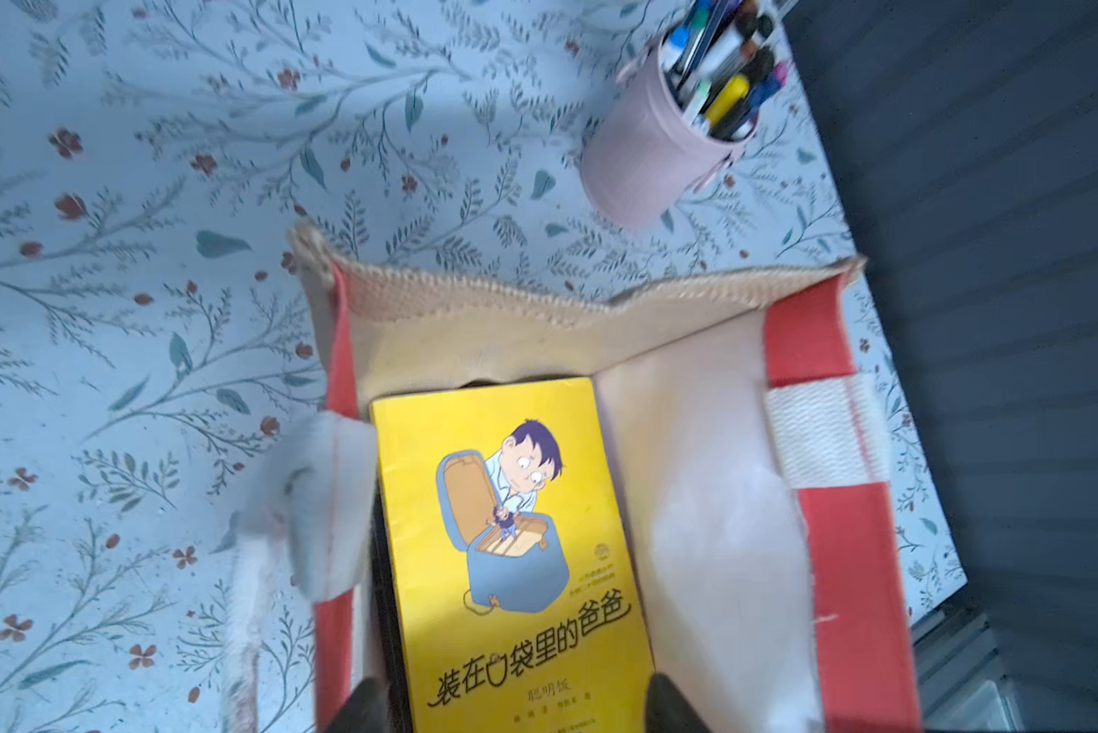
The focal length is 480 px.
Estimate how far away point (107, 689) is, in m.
0.271
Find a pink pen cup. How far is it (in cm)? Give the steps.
Position in the image: (651, 158)
Edge pixels: (586, 194), (682, 111)
Size in the image = sqrt((682 - 586)^2 + (194 - 111)^2) = 127 px
True size: about 10.6 cm
Distance from the camera = focal length * true size / size in the image = 480 * 10.6 / 127 = 40.1 cm
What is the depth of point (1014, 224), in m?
0.450
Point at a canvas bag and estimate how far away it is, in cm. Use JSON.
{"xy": [732, 390], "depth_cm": 21.3}
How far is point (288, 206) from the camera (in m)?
0.342
